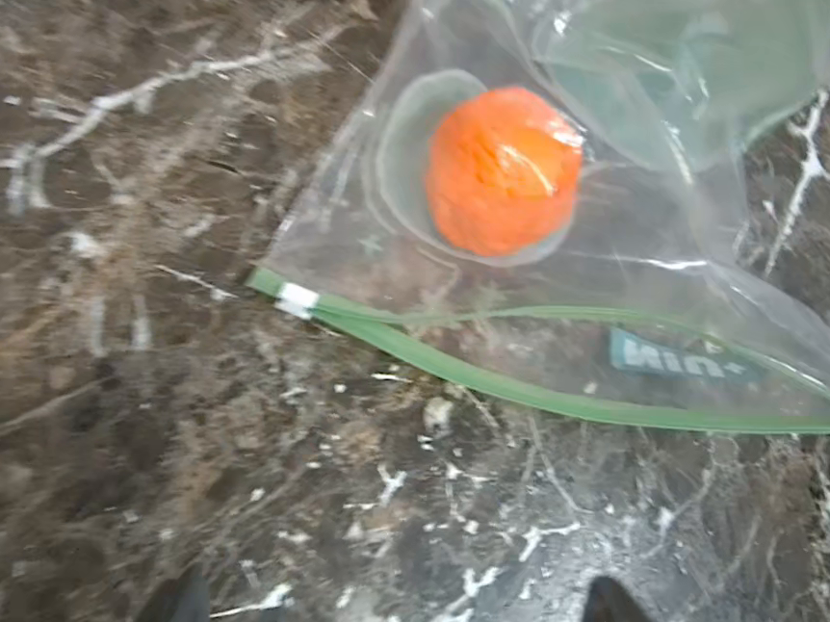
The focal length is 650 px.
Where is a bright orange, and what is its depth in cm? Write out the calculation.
Position in the image: (506, 143)
Edge pixels: (430, 161), (577, 182)
Span in the image = √((577 - 430)² + (182 - 161)²) = 148 px
Physical span ≈ 6.5 cm
Distance = focal length × physical span / span in the image = 650 × 6.5 / 148 = 28.5 cm
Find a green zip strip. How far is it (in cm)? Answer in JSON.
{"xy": [378, 328], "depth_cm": 28.7}
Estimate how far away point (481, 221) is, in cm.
28.8
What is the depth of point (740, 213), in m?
0.379
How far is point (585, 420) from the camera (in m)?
0.296
